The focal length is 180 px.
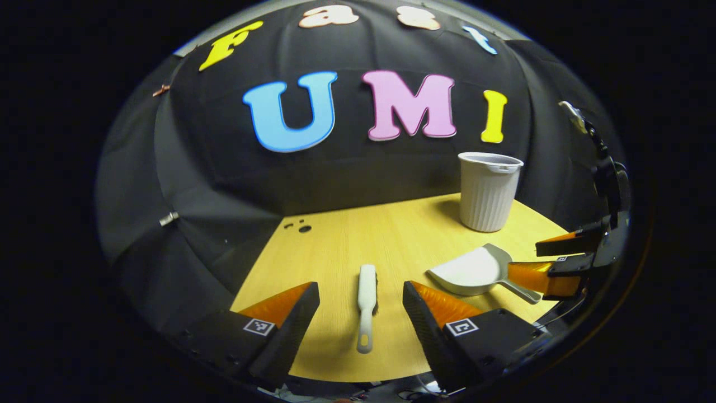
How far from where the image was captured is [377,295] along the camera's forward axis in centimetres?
31.7

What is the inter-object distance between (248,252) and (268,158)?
0.44 metres

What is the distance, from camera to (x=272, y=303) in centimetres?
9.3

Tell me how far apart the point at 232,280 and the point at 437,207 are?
84.1 centimetres

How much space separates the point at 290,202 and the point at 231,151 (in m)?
0.29

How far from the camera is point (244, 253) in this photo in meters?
0.59

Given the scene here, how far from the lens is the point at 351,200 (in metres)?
0.61

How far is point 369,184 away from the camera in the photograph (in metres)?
0.58

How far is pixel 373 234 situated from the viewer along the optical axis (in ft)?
1.75

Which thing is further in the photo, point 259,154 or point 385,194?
point 385,194

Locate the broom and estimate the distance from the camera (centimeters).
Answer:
(366,305), 25.3 centimeters

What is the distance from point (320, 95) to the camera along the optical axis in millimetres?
390

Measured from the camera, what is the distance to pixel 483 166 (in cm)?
35.5

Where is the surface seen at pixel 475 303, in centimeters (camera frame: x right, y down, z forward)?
(22.1, 21.0, 23.4)

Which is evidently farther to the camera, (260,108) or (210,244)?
(210,244)

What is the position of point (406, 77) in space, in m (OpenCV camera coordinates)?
(0.139, -0.409, 0.371)

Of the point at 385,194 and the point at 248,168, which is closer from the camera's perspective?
the point at 248,168

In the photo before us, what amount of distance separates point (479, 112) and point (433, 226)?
1.583 feet
